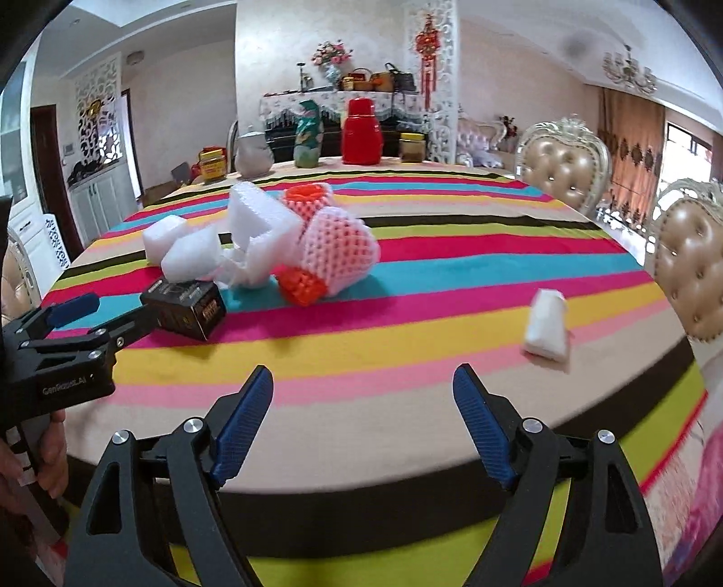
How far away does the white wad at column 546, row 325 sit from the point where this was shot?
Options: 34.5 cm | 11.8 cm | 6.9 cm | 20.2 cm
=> 20.2 cm
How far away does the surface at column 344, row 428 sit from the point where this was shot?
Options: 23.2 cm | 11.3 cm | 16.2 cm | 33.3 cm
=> 16.2 cm
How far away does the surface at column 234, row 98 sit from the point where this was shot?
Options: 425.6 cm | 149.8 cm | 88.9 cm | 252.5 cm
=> 252.5 cm
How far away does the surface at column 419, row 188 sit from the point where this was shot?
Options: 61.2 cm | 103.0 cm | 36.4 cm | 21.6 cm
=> 61.2 cm
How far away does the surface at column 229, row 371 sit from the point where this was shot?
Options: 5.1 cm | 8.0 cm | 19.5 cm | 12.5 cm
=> 19.5 cm
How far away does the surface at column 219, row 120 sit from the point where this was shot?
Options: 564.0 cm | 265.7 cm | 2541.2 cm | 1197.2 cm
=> 265.7 cm
